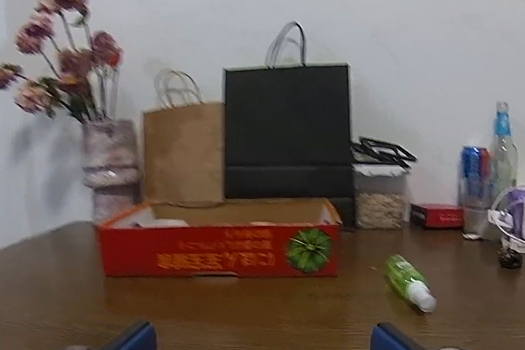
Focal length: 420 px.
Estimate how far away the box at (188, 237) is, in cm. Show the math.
True span ≈ 32.0 cm
Endpoints: (97, 237), (338, 237)
Span in pixels = 338 - 97 = 241 px
Depth = focal length × true span / span in pixels = 420 × 32.0 / 241 = 55.8 cm
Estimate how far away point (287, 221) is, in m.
0.750
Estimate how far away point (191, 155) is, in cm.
87.4
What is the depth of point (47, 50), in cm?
93.5
